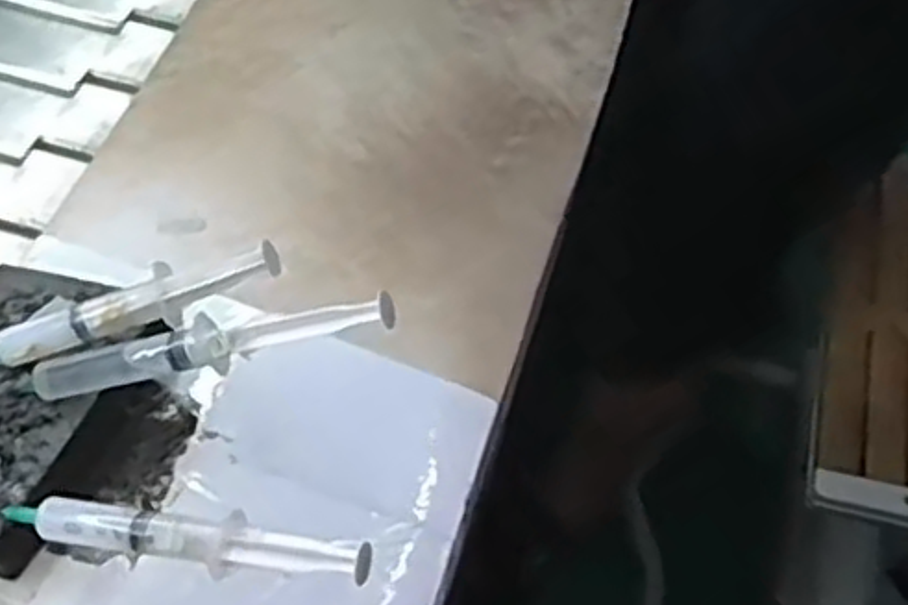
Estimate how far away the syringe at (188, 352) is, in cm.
44.7
